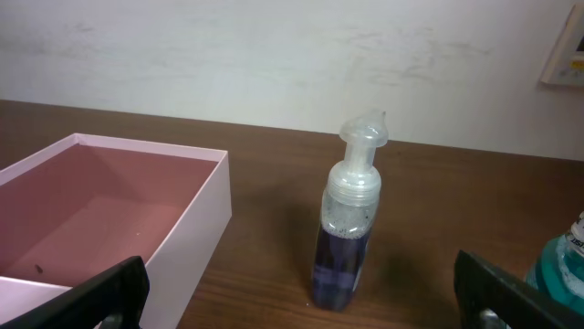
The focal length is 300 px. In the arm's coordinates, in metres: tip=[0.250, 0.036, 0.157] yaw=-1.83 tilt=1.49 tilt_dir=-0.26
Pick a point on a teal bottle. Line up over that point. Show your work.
Teal bottle: pixel (557, 273)
Spot straight below the gripper: below the image
Error right in the image ≈ 0.145 m
Error up in the image ≈ 0.044 m
Image right, in the arm's axes = (cos(yaw), sin(yaw)) = (cos(-1.83), sin(-1.83)) = (-0.256, -0.967)
Image up, in the arm's axes = (-sin(yaw), cos(yaw)) = (0.967, -0.256)
Move = error right * image right + error up * image up = 0.145 * (-0.256, -0.967) + 0.044 * (0.967, -0.256) = (0.005, -0.151) m
Target = tip + move = (0.250, 0.036) + (0.005, -0.151) = (0.255, -0.115) m
Distance to move = sqrt(0.005^2 + (-0.151)^2) = 0.151 m
Lined up before the move (within 0.02 m)? 0.151 >= 0.02, so no
